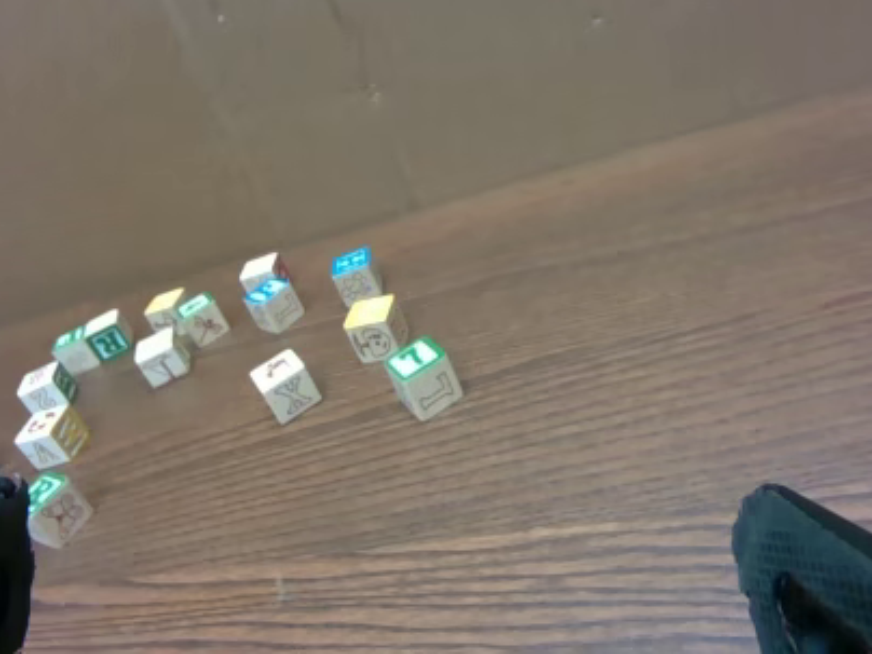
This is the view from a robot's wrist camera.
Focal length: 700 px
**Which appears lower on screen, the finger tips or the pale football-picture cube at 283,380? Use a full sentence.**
The finger tips are lower in the image.

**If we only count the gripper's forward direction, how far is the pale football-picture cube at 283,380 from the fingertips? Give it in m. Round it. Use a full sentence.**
Moving straight along its axis, the tool tip reaches the level of the pale football-picture cube at 283,380 after 0.29 m.

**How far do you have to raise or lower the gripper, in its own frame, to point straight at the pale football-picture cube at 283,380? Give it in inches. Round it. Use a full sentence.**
The gripper's vertical error to the pale football-picture cube at 283,380, expressed in its own frame, is 7 in down.

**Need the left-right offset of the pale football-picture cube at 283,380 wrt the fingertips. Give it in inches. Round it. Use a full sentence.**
The off-center distance of the pale football-picture cube at 283,380 from the gripper centerline is 3 in to the left.

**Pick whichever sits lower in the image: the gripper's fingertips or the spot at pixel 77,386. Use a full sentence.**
The gripper's fingertips are lower in the image.

